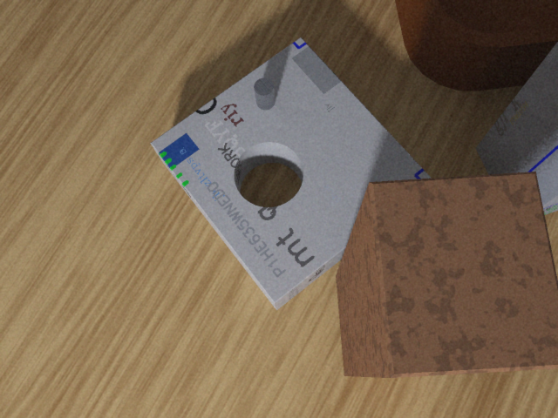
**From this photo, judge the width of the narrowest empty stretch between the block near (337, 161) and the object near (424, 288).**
About 4 millimetres.

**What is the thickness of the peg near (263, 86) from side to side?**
About 9 millimetres.

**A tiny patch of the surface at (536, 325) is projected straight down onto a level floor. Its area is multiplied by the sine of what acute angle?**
About 90 degrees.

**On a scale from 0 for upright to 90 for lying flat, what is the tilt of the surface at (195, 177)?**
About 90 degrees.

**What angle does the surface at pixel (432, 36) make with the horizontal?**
About 90 degrees.

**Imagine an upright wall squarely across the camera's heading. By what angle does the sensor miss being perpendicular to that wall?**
About 17 degrees.

